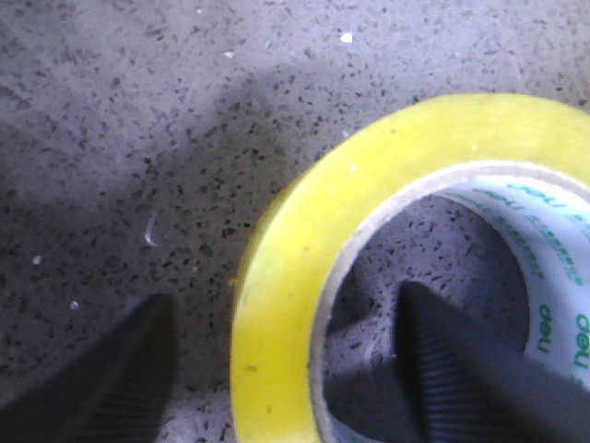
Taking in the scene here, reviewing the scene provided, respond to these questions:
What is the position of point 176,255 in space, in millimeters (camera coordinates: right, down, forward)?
(-36, 16, 138)

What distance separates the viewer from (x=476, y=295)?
0.145 meters

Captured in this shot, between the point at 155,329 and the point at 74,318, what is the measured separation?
0.052 meters

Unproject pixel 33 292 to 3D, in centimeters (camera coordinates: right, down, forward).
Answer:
(-7.5, 2.6, 13.0)

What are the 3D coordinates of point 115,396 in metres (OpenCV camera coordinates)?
(-0.030, 0.032, 0.075)

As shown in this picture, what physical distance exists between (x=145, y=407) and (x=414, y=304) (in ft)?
0.192

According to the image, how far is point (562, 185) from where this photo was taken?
96mm

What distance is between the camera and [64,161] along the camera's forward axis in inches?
5.31

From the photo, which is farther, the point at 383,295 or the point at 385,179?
the point at 383,295

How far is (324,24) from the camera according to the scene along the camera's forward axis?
14.8 centimetres

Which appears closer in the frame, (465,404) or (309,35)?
(465,404)

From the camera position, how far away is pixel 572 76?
0.153 m

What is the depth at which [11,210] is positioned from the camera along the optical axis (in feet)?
0.429

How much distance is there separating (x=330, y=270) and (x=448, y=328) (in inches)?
0.96

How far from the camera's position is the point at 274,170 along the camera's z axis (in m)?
0.143

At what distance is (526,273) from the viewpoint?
0.469ft

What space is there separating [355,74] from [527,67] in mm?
58

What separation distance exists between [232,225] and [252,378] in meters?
0.060

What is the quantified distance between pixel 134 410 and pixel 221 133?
0.275 feet

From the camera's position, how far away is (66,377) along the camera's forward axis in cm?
7.4
